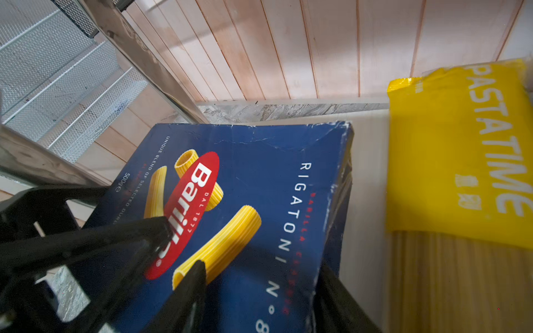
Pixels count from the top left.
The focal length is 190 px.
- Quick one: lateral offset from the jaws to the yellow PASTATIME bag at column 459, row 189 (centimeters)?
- The horizontal offset in the image from the tool tip to the yellow PASTATIME bag at column 459, row 189 is 12.6 centimeters to the right.
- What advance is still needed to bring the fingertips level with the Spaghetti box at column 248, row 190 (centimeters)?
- The axial distance from the jaws to the Spaghetti box at column 248, row 190 is 3.0 centimeters.
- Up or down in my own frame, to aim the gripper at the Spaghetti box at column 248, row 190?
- To aim directly at the Spaghetti box at column 248, row 190, the end effector must shift, in its own frame, up.
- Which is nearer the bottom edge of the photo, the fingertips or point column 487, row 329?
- Point column 487, row 329 is nearer the bottom of the photo than the fingertips.
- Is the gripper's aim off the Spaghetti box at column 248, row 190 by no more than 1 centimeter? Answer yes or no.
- no
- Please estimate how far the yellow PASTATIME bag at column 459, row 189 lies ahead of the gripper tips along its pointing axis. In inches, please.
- Along the gripper's pointing direction, the yellow PASTATIME bag at column 459, row 189 lies ahead of the fingertips by 1.2 inches.
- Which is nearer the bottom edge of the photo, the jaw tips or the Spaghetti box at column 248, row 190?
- The jaw tips are nearer the bottom of the photo than the Spaghetti box at column 248, row 190.
